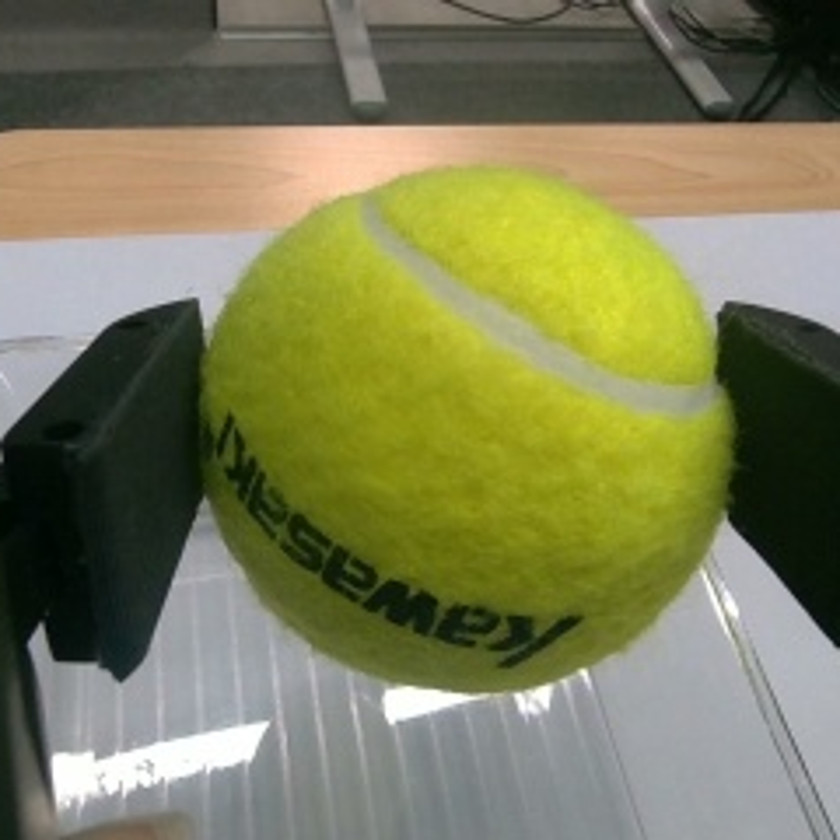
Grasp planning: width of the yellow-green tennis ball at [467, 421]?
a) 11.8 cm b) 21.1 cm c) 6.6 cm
c
